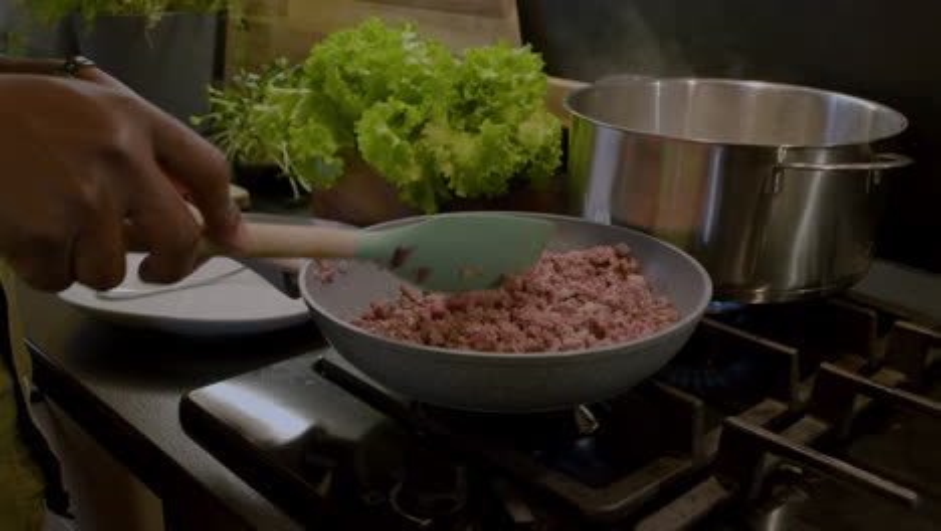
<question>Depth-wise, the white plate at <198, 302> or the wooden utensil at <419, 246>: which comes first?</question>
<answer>The wooden utensil</answer>
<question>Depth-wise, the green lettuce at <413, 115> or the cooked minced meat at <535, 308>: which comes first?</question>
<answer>The cooked minced meat</answer>
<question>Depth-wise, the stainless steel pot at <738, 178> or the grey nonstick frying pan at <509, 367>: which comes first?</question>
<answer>The grey nonstick frying pan</answer>
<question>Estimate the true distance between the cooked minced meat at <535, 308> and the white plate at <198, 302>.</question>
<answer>Approx. 11.6 inches</answer>
